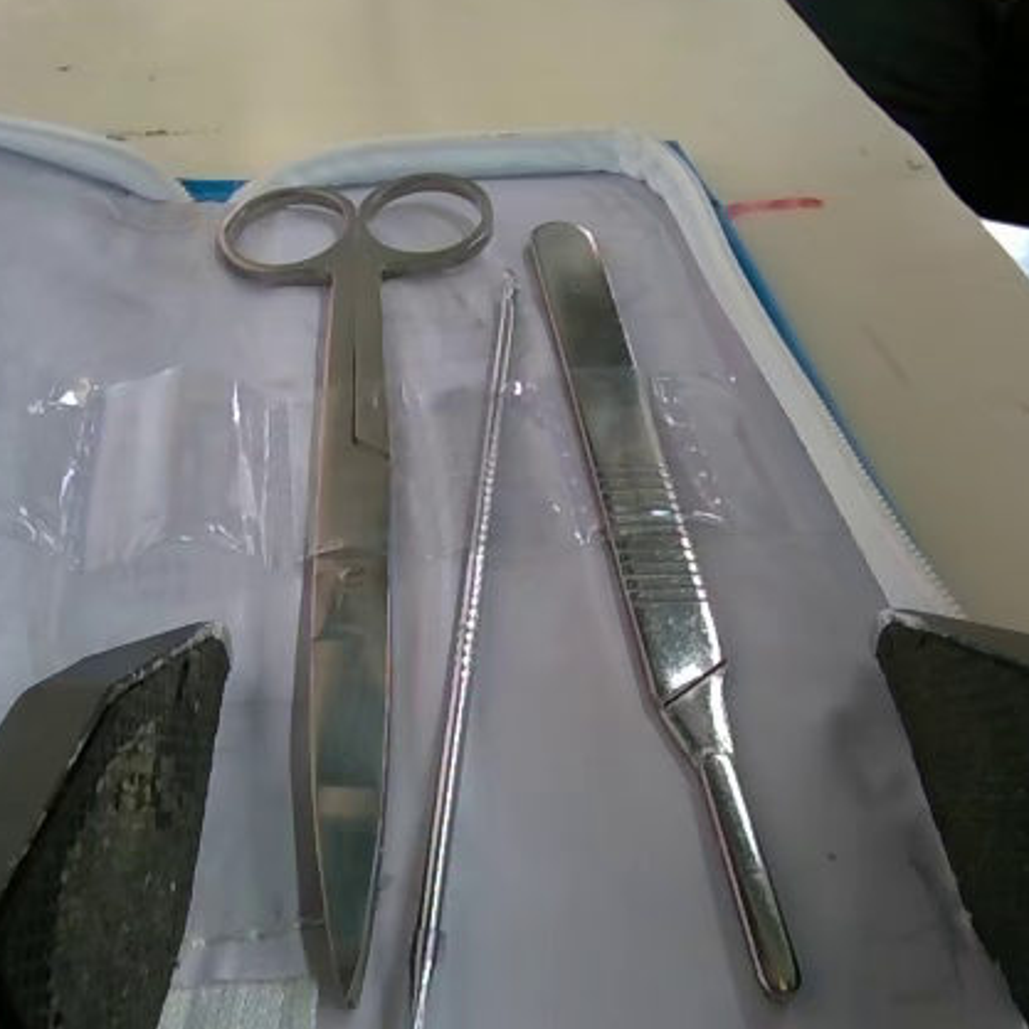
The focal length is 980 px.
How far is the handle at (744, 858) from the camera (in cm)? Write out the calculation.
Real size ≈ 2.3 cm
Edge pixels: (714, 754), (785, 996)
Apparent size = √((785 − 714)² + (996 − 754)²) = 252 px
Distance from the camera = focal length × real size ÷ apparent size = 980 × 2.3 ÷ 252 = 8.9 cm
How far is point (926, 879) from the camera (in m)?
0.09
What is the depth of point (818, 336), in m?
0.14
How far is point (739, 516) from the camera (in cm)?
11.6
